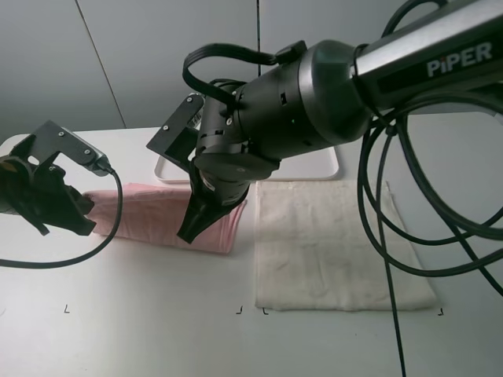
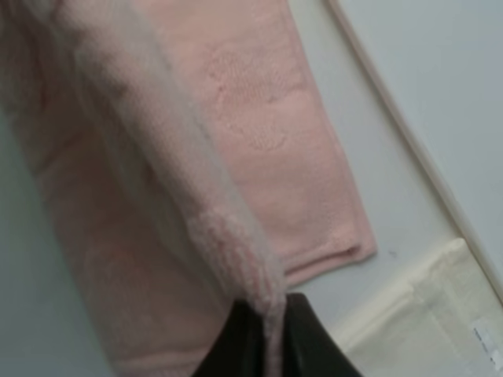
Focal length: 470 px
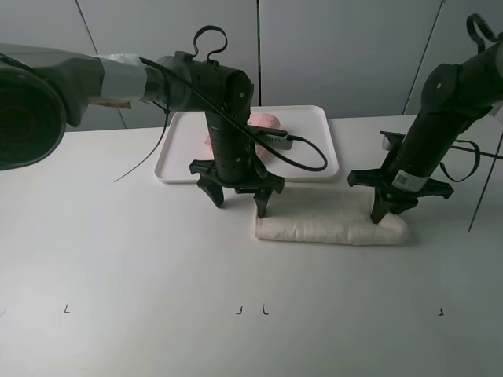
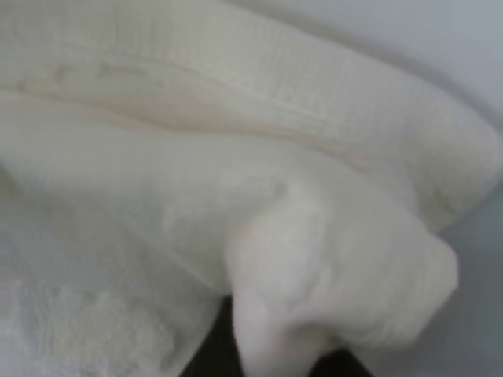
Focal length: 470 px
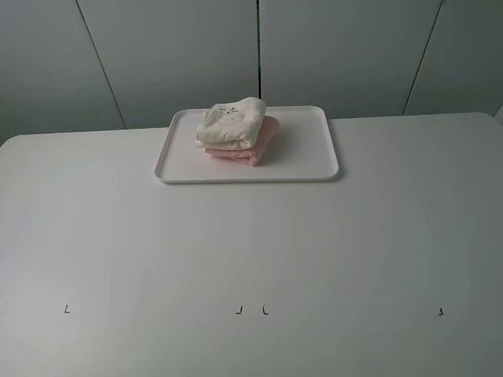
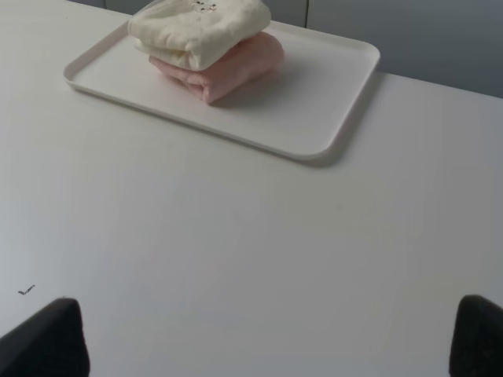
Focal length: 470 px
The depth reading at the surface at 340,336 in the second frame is 0.227 meters.
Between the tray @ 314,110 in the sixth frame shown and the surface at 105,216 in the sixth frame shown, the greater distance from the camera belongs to the tray @ 314,110 in the sixth frame shown.
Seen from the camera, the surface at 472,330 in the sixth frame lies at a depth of 0.107 meters.
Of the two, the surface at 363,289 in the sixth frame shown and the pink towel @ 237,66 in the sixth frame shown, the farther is the pink towel @ 237,66 in the sixth frame shown.
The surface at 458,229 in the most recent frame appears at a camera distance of 0.461 meters.
